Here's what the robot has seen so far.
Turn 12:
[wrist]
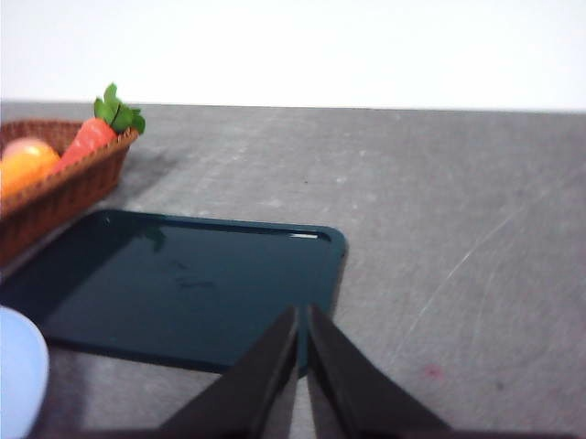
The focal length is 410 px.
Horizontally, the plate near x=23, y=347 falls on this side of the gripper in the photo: left
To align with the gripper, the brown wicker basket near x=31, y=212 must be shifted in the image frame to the right.
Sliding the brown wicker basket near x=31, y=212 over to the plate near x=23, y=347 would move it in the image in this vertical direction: down.
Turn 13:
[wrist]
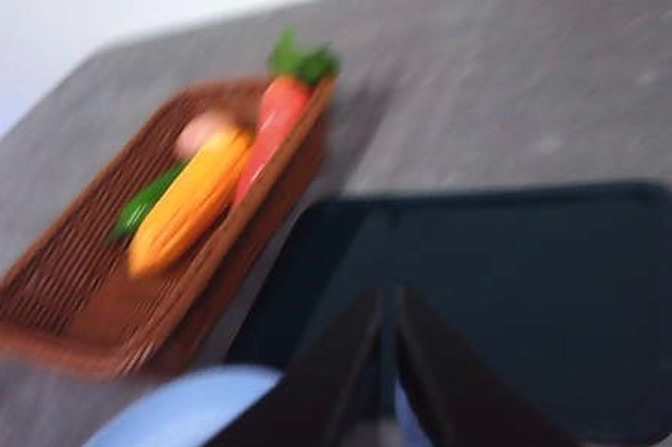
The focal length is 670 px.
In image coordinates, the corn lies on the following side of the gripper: left.
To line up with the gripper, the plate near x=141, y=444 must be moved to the right in this image.
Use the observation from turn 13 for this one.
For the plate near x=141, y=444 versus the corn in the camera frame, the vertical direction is down.
